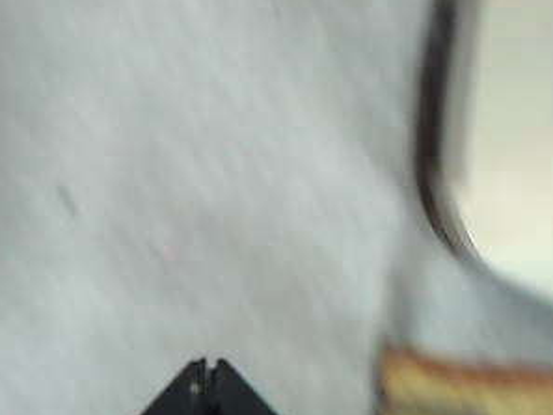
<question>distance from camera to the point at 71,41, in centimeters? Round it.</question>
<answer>27</answer>
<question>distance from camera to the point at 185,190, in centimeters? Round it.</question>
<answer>29</answer>
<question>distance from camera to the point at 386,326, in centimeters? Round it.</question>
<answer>35</answer>
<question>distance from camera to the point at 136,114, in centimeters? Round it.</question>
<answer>28</answer>
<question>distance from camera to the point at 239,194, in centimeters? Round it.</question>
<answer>30</answer>
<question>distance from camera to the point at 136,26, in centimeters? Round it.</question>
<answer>28</answer>
